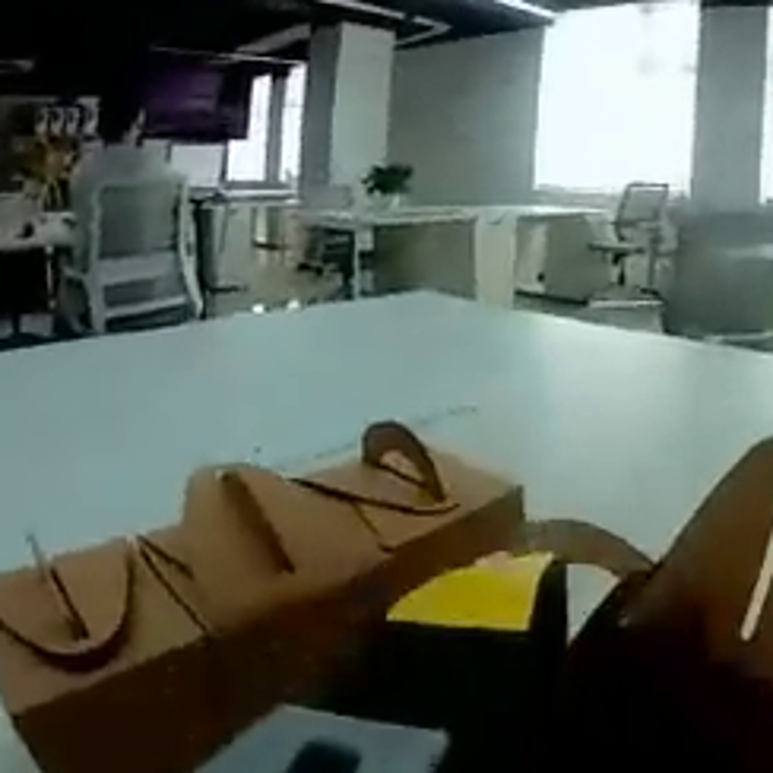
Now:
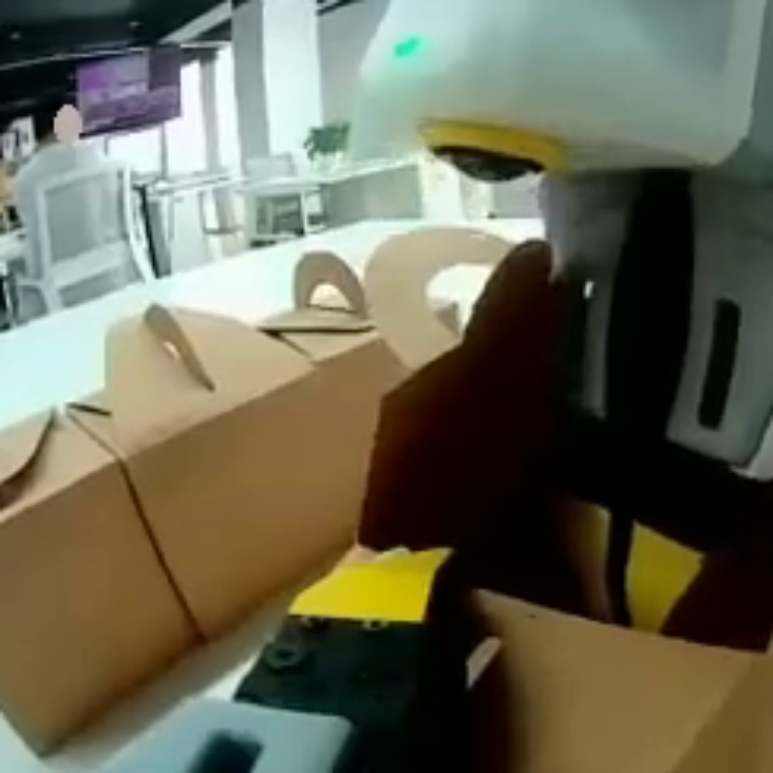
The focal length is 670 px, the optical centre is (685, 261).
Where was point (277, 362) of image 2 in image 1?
[353, 544]
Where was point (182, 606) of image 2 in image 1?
hidden
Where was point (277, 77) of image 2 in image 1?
[345, 107]
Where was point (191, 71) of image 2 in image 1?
[262, 84]
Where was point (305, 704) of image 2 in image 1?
on the gripper
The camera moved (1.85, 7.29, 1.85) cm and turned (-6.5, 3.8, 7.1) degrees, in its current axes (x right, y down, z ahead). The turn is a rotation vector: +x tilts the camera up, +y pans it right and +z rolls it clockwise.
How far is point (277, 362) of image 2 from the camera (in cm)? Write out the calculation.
Match in image 1: (353, 544)
Lens distortion: too large to triangulate
Estimated depth ≈ 23.1 cm
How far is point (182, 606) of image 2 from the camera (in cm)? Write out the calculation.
Match in image 1: hidden, so can't triangulate
Estimated depth ≈ 16.7 cm
